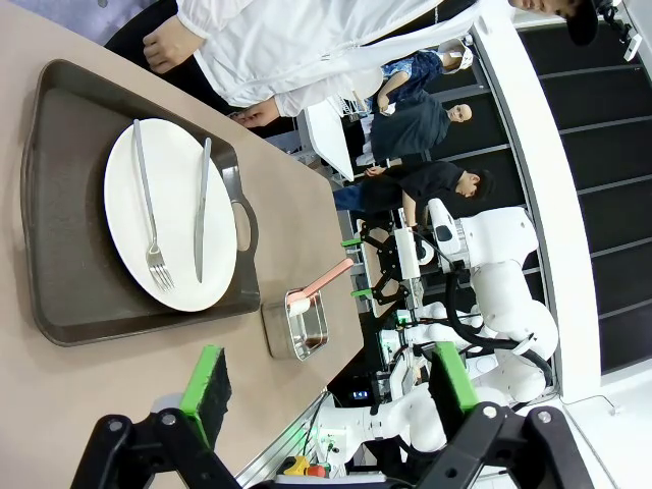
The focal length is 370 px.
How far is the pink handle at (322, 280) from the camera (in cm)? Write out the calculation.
True size ≈ 10.6 cm
Opposite edges: (304, 294), (352, 260)
Size in the image = √((352 - 304)² + (294 - 260)²) = 59 px
Distance = focal length · true size / size in the image = 370 · 10.6 / 59 = 66.5 cm
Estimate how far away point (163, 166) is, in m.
0.44
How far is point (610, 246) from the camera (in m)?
2.78
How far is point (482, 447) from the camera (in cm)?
8.9
